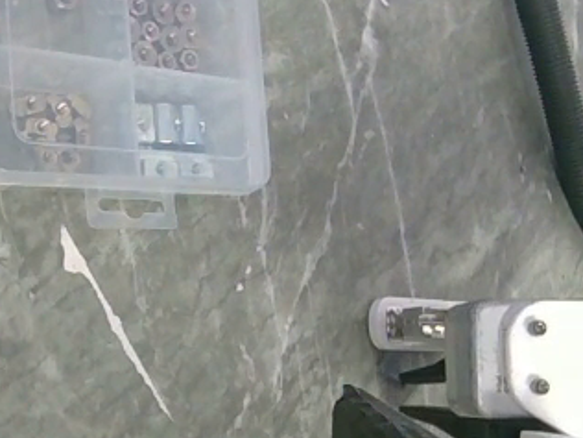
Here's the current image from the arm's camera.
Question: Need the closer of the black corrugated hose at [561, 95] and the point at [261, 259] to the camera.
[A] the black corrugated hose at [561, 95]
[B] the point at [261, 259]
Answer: [B] the point at [261, 259]

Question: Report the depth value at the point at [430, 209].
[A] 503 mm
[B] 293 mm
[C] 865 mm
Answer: [A] 503 mm

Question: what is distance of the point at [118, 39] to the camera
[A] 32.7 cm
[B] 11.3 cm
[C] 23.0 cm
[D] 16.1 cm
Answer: [A] 32.7 cm

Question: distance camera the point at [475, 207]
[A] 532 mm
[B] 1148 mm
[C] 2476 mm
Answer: [A] 532 mm

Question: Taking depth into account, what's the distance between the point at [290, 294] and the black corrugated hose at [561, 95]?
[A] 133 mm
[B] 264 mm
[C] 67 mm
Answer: [B] 264 mm

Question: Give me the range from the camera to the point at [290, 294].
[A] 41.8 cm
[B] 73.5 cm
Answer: [A] 41.8 cm

